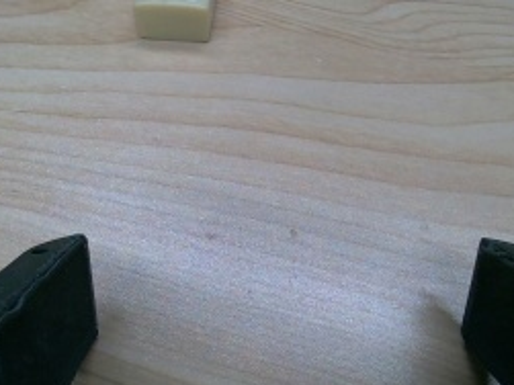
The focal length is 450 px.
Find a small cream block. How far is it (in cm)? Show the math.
Location: (160, 25)
Opposite edges: (136, 21), (211, 21)
Apparent span = 211 - 136 = 75 px
True span: about 2.4 cm
Depth = focal length * true span / apparent span = 450 * 2.4 / 75 = 14.4 cm
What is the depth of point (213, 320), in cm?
10.1
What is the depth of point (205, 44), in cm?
14.2
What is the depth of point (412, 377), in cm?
9.5
